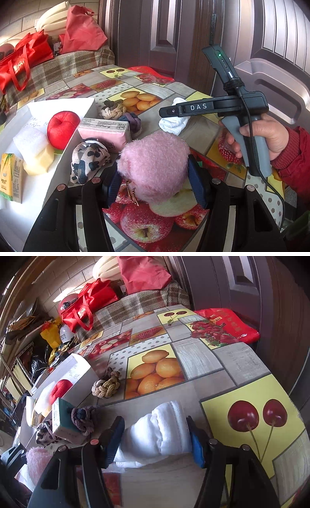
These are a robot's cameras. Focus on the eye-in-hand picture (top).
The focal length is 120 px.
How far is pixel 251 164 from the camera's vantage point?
0.143 meters

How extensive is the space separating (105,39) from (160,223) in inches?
31.43

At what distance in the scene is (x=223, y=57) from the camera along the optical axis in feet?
0.430

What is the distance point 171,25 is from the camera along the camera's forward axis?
53.7 centimetres

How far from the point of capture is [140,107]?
28.7cm

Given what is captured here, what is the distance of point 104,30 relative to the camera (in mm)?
634

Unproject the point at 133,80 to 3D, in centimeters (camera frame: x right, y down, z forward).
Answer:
(-7.8, -15.9, 41.7)

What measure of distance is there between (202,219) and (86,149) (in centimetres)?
15.2

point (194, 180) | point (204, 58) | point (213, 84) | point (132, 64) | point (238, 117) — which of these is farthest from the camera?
point (132, 64)

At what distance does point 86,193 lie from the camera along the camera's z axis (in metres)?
0.059

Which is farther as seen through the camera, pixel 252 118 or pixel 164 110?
pixel 164 110

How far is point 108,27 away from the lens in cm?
61.3

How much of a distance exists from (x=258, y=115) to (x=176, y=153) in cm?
11.8

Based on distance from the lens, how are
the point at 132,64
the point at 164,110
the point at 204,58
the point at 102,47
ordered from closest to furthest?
the point at 164,110 → the point at 204,58 → the point at 102,47 → the point at 132,64

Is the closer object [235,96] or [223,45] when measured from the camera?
[235,96]

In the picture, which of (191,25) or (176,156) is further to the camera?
(191,25)

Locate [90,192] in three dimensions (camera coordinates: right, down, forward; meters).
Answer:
(-0.040, 0.041, 0.061)

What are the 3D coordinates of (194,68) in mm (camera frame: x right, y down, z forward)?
(165, -239, 459)

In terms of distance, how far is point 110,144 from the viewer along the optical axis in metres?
0.156

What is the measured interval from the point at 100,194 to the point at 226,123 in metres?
0.160

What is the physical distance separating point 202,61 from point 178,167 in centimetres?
46.9

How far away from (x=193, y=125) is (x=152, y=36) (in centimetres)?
72.5

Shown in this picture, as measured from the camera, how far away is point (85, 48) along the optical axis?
1.684 ft
